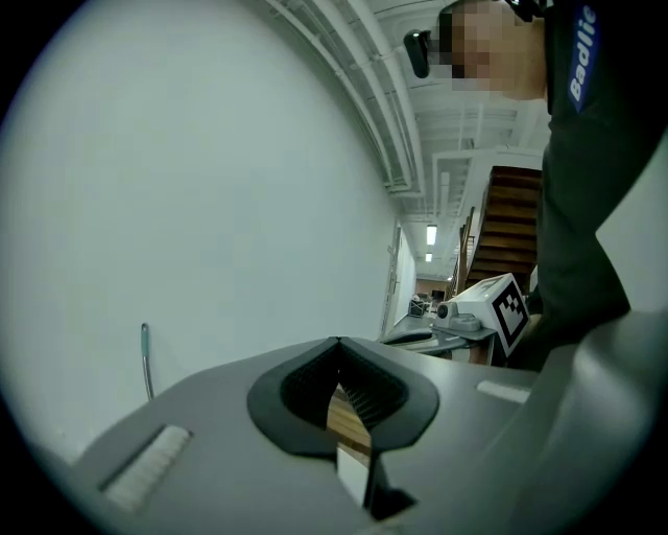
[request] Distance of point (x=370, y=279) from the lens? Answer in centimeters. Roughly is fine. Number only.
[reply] 170
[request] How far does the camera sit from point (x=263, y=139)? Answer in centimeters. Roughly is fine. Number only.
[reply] 53
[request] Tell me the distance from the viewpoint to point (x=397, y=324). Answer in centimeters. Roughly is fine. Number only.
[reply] 354
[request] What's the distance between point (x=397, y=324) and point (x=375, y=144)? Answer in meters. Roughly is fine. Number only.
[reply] 3.66
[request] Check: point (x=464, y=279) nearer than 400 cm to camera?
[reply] Yep
